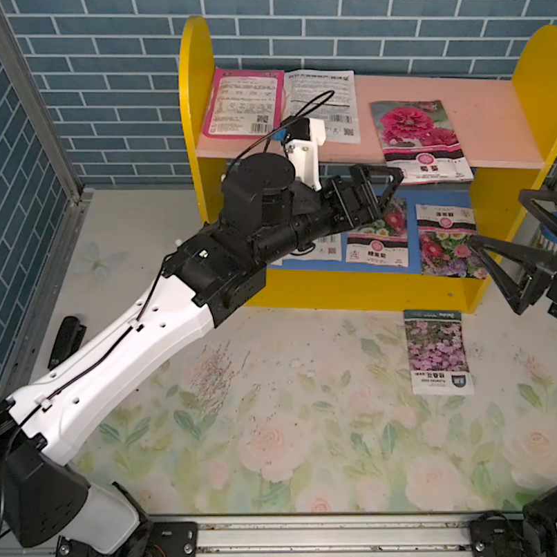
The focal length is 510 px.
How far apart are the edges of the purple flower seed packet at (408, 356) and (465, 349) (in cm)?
11.0
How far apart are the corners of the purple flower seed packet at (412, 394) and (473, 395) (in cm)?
10.9
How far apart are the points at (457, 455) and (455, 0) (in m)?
0.80
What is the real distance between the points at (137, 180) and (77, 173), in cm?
14.2
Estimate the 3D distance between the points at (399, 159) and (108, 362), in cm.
45.3
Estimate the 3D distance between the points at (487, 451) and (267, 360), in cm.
40.9
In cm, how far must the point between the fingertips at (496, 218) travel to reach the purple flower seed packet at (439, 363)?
50.6
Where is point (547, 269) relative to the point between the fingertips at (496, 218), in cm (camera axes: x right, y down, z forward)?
0.4, 4.3, -9.7
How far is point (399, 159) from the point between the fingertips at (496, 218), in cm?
22.0
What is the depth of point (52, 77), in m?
1.04
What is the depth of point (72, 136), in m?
1.16
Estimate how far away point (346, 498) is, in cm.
80.2
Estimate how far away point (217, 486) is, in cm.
81.4
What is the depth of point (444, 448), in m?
0.85
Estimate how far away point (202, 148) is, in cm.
71.6
